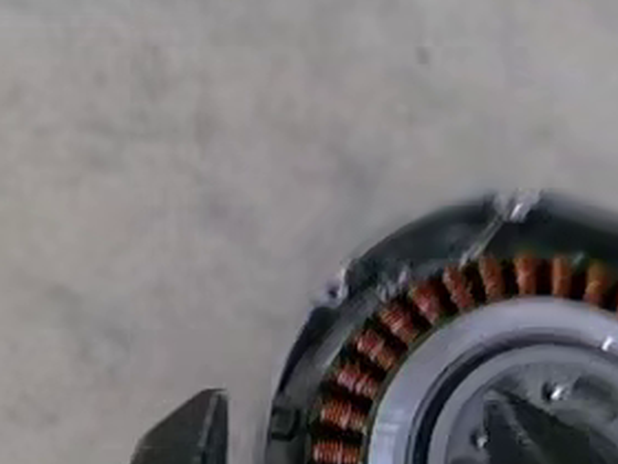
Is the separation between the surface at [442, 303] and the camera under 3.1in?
No.

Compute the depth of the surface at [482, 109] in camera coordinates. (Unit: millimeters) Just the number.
176

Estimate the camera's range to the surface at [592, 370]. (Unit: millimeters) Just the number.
121

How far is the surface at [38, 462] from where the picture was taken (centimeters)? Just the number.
13.2

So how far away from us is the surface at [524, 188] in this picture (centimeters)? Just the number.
16.9

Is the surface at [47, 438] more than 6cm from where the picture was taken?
Yes.

